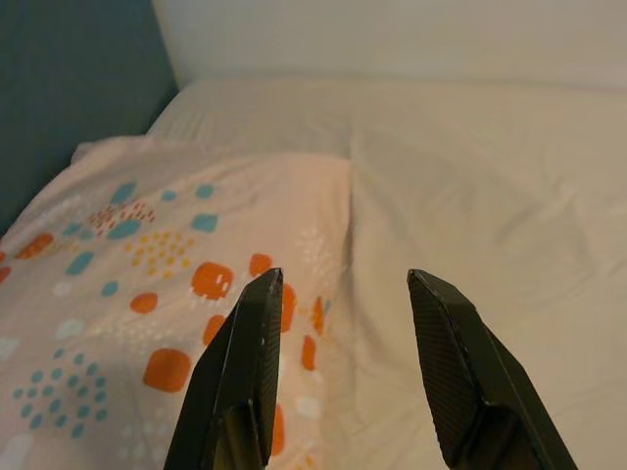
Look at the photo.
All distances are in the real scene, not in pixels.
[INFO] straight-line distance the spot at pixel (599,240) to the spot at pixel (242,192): 46 cm
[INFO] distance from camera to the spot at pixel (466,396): 7 cm
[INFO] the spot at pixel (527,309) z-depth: 46 cm
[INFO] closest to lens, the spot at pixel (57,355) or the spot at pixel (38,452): The spot at pixel (38,452)
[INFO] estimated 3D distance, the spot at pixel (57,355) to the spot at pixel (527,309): 46 cm
